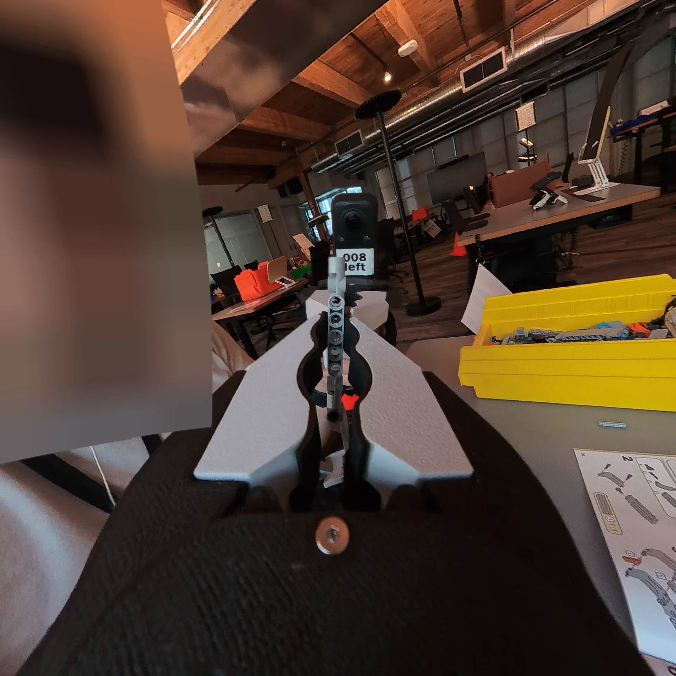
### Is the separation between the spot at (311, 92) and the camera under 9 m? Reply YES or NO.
YES

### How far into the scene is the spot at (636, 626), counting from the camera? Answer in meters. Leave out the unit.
0.188

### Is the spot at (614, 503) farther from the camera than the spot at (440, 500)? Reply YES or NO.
YES

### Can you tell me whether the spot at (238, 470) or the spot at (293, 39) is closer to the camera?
spot at (238, 470)

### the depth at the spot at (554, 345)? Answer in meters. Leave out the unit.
0.356

